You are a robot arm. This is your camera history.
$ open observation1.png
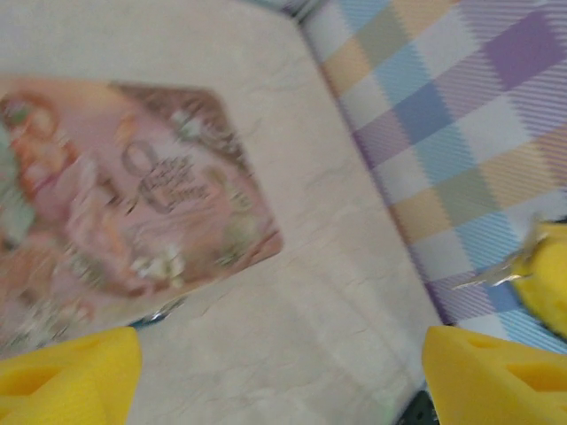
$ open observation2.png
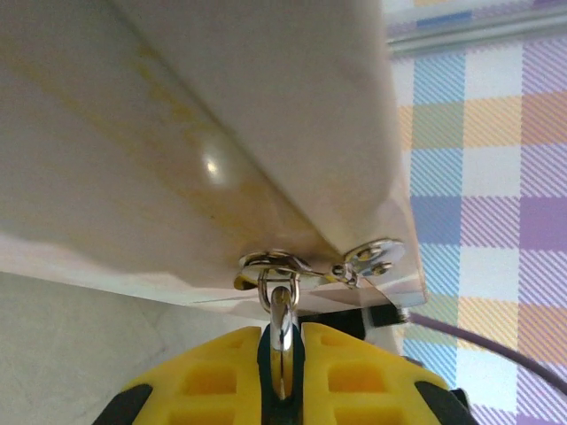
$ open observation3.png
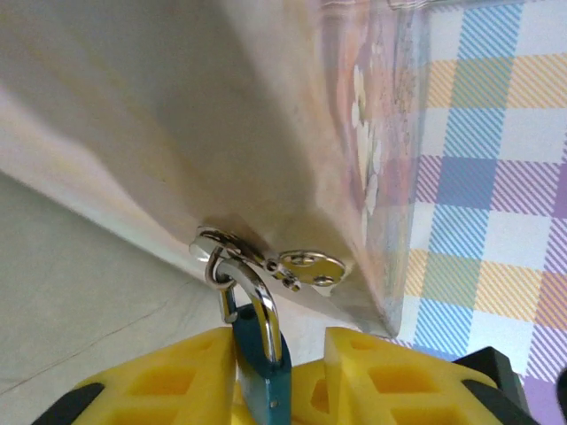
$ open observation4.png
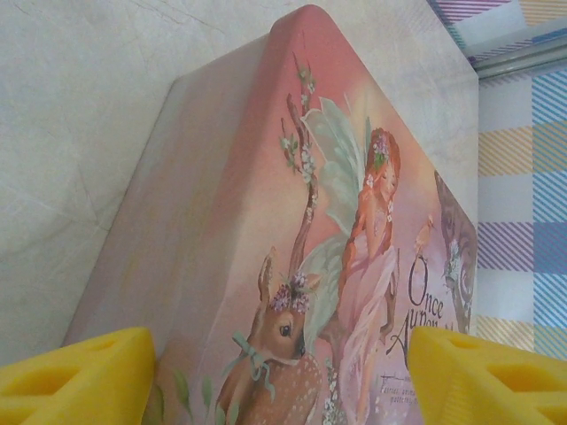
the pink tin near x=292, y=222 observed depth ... 109 millimetres
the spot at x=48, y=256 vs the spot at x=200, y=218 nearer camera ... the spot at x=200, y=218
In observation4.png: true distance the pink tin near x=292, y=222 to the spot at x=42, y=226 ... 99 millimetres
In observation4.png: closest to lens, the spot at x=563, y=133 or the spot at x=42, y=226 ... the spot at x=42, y=226
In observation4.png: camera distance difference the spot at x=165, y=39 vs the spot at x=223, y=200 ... 73 millimetres
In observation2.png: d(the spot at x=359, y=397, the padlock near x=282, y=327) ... 20 millimetres
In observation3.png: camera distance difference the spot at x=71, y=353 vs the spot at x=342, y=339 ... 43 millimetres
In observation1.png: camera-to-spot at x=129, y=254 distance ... 234 millimetres
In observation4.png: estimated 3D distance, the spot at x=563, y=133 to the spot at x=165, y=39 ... 691 millimetres
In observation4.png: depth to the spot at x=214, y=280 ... 90 millimetres
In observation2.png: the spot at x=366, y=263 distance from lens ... 91 millimetres
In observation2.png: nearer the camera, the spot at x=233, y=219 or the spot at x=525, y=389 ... the spot at x=233, y=219
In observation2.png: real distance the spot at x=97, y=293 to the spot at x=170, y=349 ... 61 millimetres
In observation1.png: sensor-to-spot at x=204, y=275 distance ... 265 millimetres
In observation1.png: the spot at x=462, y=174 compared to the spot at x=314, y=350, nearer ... the spot at x=314, y=350
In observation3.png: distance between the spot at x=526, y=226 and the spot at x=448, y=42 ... 356 millimetres
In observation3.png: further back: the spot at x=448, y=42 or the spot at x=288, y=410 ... the spot at x=448, y=42
